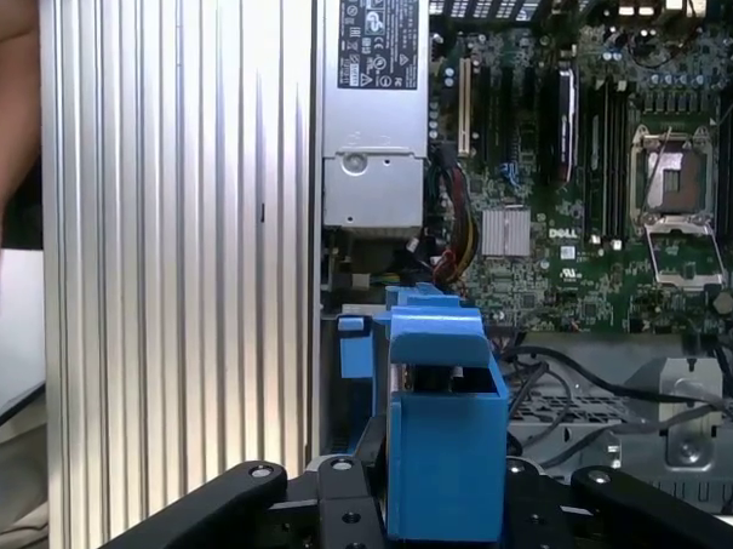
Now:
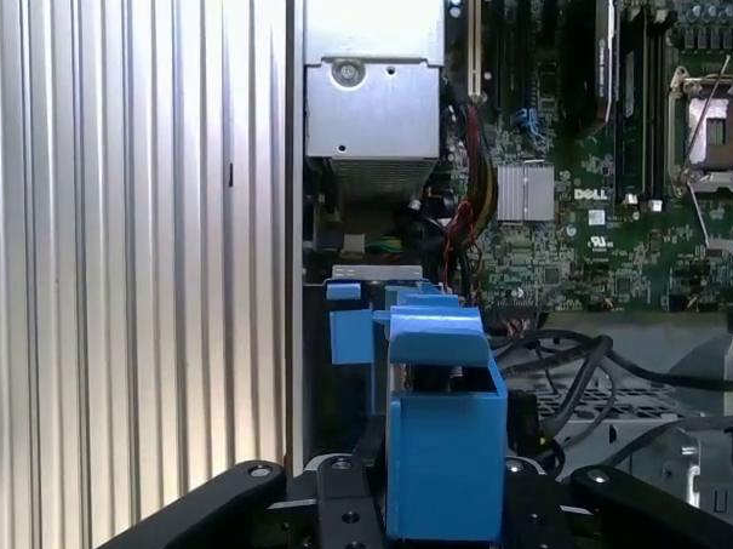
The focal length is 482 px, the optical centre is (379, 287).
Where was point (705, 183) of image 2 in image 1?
[661, 225]
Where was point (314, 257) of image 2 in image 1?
[329, 296]
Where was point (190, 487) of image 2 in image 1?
[228, 471]
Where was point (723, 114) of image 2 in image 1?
[678, 166]
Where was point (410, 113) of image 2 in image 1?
[401, 192]
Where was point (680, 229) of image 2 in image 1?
[640, 263]
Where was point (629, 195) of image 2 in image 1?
[593, 236]
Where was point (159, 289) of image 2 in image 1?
[204, 308]
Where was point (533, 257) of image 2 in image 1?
[513, 286]
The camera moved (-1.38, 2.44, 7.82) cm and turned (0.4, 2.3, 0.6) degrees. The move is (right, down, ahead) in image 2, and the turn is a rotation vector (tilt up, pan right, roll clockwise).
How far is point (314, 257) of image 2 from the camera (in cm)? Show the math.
Match in image 1: (329, 296)
Lens distortion: small
Corrected for the turn = (329, 296) rotated by (-0.4, -2.3, -0.6) degrees = (309, 300)
Shift in y = 300 - 257 = 43 px
Pixels from centre = 300 - 287 = 13 px
Depth = (focal length · move down - pixels from centre · move ahead) / shift = (482 · 2.44 - 13 · 7.82) / 43 = (1176.08 - 101.66) / 43 = 1074.42 / 43 = 25.0 cm
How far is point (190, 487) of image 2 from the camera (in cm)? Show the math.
Match in image 1: (228, 471)
Lens distortion: small
Corrected for the turn = (228, 471) rotated by (-0.4, -2.3, -0.6) degrees = (208, 479)
Shift in x = 208 - 190 = 18 px
Pixels from centre = 208 - 379 = -171 px
Depth = (focal length · move right - pixels from centre · move ahead) / shift = (482 · (-1.38) - (-171) · 7.82) / 18 = (-665.16 - (-1337.22)) / 18 = 672.06 / 18 = 37.3 cm
